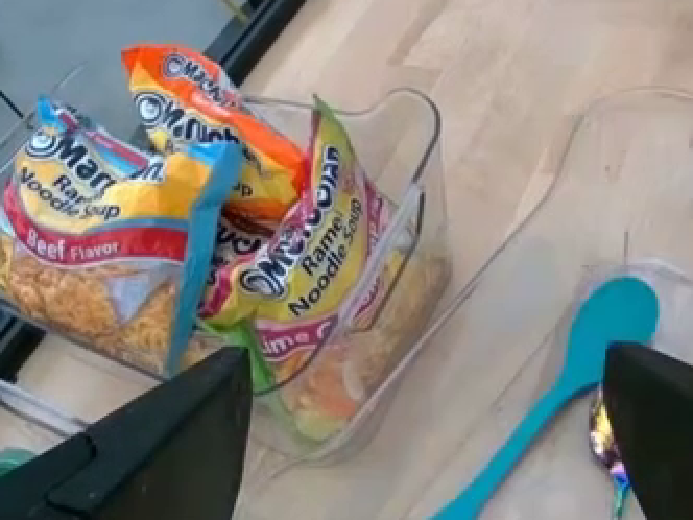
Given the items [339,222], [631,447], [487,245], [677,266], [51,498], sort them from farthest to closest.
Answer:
[487,245]
[677,266]
[339,222]
[631,447]
[51,498]

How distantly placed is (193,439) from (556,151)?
1.240 ft

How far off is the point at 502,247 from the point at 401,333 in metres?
0.085

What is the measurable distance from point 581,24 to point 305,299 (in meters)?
0.325

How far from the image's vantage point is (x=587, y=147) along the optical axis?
412mm

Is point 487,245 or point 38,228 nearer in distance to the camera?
point 38,228

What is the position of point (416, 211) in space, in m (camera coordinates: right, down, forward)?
(0.031, -0.022, 0.302)

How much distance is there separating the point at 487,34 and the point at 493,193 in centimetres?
15.5

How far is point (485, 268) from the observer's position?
383mm

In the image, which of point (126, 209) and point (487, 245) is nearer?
point (126, 209)

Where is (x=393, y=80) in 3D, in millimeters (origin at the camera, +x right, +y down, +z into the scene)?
(35, -133, 498)

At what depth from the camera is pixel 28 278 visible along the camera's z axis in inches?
13.27

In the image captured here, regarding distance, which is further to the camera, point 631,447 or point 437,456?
point 437,456

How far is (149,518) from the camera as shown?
70 mm

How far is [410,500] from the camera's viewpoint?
1.052 ft

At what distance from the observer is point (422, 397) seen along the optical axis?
1.143ft

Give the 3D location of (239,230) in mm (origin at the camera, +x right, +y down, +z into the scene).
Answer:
(-57, -16, 365)

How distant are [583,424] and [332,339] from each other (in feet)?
0.414

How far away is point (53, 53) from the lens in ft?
8.151

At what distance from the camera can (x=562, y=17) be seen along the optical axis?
486mm

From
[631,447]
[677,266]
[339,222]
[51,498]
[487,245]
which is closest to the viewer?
[51,498]

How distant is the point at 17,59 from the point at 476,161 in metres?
2.567

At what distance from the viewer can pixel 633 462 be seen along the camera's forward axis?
0.318 ft
